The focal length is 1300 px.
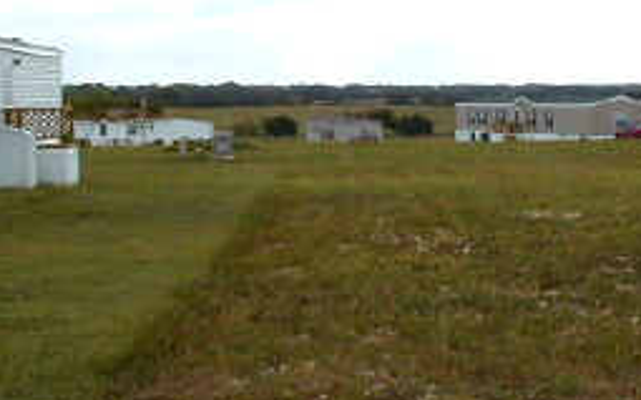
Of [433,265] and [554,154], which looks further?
[554,154]

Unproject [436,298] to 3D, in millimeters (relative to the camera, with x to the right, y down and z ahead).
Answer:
(910, 769, 10215)

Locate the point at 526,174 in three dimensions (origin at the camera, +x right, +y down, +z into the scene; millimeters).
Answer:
(4306, -524, 26982)

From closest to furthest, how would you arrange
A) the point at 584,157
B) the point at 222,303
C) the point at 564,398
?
1. the point at 564,398
2. the point at 222,303
3. the point at 584,157

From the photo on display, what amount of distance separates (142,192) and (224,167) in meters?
9.37

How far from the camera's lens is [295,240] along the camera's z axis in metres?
14.9

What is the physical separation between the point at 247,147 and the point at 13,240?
93.4ft

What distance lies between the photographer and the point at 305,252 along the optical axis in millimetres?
13567

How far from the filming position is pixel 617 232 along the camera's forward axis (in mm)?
14551

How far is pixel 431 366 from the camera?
771cm

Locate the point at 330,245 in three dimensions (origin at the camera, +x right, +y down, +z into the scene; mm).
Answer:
(113, 493, 14252)

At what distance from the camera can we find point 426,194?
21424mm

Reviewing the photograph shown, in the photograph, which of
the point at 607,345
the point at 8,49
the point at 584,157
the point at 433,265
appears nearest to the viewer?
the point at 607,345

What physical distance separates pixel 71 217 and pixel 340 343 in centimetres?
972

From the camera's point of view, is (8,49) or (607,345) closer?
(607,345)

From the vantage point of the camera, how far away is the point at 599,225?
609 inches

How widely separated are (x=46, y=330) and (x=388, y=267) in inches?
159

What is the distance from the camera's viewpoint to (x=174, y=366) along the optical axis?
313 inches

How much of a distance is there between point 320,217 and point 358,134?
38681 mm

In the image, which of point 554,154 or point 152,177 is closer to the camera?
point 152,177

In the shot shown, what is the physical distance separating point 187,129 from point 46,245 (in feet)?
131

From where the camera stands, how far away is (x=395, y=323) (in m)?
9.20

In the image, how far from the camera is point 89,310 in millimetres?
9893
